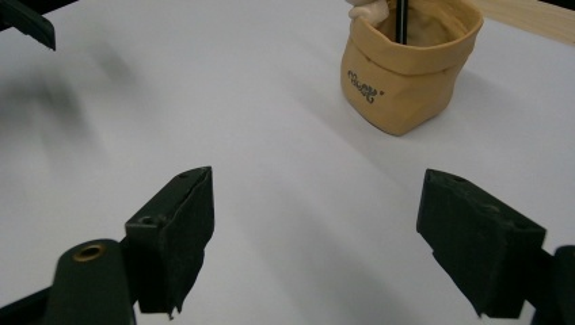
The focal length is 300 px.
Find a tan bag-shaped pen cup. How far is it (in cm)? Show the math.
Location: (398, 76)
Edge pixels: (350, 32), (455, 79)
Size in the image = √((455 − 350)² + (79 − 32)²) = 115 px
Physical size ≈ 7.5 cm
Distance from the camera = focal length × physical size / size in the image = 300 × 7.5 / 115 = 19.6 cm
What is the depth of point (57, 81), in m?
0.338
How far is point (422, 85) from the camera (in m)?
0.184
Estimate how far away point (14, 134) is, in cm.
29.7
